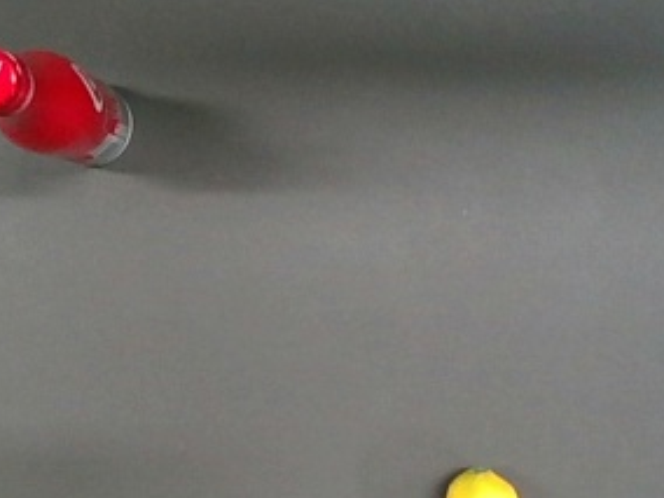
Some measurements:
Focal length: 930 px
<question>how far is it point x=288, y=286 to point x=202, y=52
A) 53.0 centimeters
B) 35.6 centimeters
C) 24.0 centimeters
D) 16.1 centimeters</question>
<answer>D</answer>
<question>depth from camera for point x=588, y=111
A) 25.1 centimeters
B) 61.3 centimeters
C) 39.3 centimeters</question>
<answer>B</answer>
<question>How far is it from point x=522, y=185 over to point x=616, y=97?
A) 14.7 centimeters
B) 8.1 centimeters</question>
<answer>B</answer>
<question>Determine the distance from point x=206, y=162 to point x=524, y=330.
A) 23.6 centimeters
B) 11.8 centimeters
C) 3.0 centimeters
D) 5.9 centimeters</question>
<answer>A</answer>
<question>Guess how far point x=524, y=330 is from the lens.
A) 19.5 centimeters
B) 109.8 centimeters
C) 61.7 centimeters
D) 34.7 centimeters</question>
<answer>C</answer>
